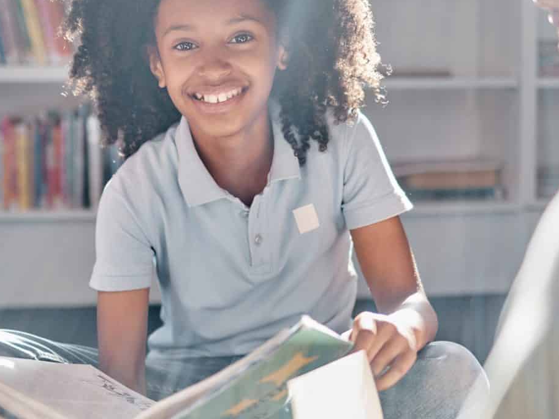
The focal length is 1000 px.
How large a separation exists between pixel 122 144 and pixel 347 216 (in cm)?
39

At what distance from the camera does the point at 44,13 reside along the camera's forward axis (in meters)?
2.68

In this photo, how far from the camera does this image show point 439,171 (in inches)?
120

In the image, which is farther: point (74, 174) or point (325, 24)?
point (74, 174)

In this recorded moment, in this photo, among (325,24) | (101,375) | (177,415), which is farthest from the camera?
(325,24)

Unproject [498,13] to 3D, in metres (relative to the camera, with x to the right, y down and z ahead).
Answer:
(0.65, -0.59, 3.12)

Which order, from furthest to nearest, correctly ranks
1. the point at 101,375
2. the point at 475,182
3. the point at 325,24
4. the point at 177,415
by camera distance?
the point at 475,182
the point at 325,24
the point at 101,375
the point at 177,415

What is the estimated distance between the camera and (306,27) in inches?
60.6

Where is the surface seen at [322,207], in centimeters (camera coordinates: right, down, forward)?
(6, 0, 137)

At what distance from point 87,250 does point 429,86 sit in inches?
43.3

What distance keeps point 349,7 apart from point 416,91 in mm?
1727

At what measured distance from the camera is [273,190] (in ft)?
4.48

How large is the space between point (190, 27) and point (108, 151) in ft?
4.77

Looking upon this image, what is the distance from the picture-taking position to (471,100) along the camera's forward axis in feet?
10.7

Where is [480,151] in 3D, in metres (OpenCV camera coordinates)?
(0.63, -0.18, 3.26)

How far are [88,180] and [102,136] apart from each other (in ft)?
4.00

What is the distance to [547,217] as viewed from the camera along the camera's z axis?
2.10 m

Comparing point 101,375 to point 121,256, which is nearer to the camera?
point 101,375

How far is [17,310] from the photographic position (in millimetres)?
2839

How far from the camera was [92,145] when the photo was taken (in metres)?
2.75

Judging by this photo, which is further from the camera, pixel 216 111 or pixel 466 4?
pixel 466 4

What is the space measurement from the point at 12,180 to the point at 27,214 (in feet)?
0.35

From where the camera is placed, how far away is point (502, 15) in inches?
122
